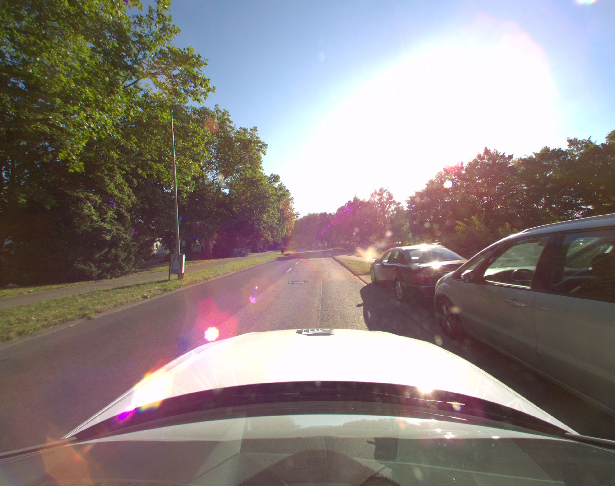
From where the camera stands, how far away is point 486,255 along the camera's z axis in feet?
9.58

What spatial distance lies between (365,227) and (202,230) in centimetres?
3739

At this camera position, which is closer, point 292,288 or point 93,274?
point 292,288

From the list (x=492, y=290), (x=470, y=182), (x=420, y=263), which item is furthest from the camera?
(x=470, y=182)

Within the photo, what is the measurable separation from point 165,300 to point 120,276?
9.66 meters

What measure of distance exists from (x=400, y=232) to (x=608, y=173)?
1293 inches

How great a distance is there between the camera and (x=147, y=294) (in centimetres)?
781

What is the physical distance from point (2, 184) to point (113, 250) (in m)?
6.80

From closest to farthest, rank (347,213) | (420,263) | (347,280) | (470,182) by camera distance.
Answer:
(420,263) < (347,280) < (470,182) < (347,213)

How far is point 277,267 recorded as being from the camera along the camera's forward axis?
1786 cm

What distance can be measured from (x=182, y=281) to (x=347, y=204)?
1938 inches

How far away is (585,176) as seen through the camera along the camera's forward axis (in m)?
22.9

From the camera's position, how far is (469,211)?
25769 millimetres

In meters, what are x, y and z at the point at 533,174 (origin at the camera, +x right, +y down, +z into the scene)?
(23.74, -7.06, 24.63)

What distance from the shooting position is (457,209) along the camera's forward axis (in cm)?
2644

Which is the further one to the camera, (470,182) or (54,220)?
(470,182)

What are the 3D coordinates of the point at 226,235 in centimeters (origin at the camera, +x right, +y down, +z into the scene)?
(-1365, -97, 3669)

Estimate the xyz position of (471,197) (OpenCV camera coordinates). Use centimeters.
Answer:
(1782, -482, 2564)

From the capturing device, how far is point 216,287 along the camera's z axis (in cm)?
953

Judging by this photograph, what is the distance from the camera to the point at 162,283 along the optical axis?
32.4 feet

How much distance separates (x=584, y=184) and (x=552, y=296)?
3516 cm

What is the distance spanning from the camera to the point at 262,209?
3095 cm

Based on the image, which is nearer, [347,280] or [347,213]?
[347,280]
